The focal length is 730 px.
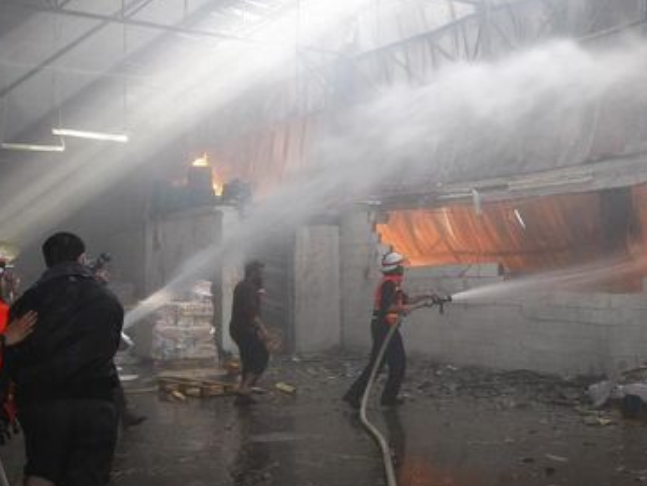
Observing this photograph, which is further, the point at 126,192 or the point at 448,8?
the point at 126,192

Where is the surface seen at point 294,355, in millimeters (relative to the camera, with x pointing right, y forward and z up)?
(-551, 13544, -2118)

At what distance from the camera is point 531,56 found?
12.7 metres

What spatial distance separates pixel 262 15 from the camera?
675 inches

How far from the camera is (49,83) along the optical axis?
60.6 feet

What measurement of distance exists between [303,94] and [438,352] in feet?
25.2

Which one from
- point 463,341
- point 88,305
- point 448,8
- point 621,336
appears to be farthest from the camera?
point 448,8

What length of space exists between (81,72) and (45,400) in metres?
16.0

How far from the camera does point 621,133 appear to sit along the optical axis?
10773mm

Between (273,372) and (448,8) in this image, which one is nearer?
(273,372)

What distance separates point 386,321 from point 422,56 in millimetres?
7899

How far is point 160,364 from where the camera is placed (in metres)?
12.3

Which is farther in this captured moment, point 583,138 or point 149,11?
point 149,11

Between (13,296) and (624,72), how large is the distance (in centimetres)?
903

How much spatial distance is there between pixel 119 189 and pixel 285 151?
6.59 m

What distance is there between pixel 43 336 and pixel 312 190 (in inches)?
497

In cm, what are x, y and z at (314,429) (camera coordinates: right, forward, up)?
(-10, 756, -196)

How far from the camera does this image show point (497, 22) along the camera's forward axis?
44.5 feet

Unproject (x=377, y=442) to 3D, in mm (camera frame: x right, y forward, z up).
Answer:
(473, 6510, -1785)

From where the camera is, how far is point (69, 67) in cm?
1745

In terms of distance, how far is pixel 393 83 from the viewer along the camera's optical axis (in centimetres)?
1554

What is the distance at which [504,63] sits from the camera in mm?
13188

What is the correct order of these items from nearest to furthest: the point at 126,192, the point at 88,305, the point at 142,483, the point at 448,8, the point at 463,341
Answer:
the point at 88,305, the point at 142,483, the point at 463,341, the point at 448,8, the point at 126,192
